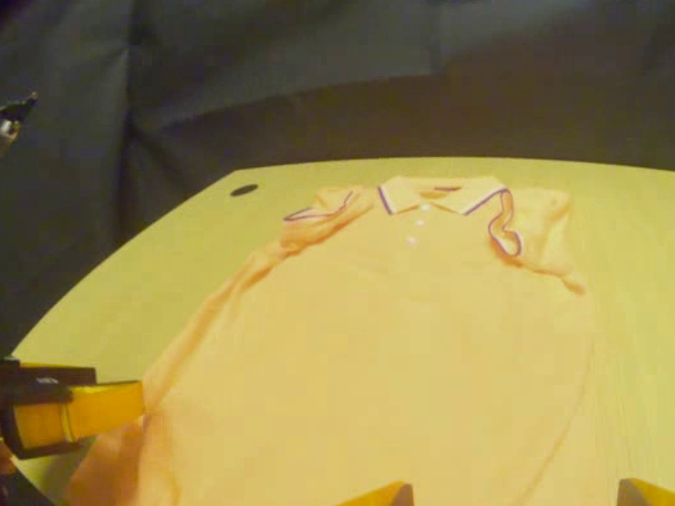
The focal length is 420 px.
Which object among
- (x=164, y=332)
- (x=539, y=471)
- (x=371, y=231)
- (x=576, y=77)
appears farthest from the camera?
(x=576, y=77)

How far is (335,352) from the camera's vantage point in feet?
1.020

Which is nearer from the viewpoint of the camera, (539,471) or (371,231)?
(539,471)

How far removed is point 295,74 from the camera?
29.59 inches

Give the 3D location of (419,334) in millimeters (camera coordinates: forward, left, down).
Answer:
(307, -62, 71)

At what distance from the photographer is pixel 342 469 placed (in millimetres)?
216

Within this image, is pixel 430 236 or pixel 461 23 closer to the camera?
pixel 430 236

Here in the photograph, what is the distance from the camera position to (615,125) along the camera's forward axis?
1.803ft

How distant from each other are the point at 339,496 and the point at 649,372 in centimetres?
23.0

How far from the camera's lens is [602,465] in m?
0.165

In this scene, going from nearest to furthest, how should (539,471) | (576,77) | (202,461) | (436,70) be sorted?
1. (539,471)
2. (202,461)
3. (576,77)
4. (436,70)

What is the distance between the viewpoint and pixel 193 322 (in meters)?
0.369

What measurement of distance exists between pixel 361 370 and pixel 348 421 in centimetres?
4.9

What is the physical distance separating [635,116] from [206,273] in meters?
0.696

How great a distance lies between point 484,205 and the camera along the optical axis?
488 mm

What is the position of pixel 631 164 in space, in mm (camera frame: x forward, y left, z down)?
(569, -485, -200)

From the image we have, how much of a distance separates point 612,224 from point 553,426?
32.4 centimetres

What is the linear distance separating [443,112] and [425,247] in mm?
382

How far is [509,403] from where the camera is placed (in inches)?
8.89

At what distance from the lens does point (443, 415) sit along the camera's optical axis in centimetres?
23.3

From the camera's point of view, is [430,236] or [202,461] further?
[430,236]

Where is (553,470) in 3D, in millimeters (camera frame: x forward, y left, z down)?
(174, -110, 138)

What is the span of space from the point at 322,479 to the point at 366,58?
0.717m
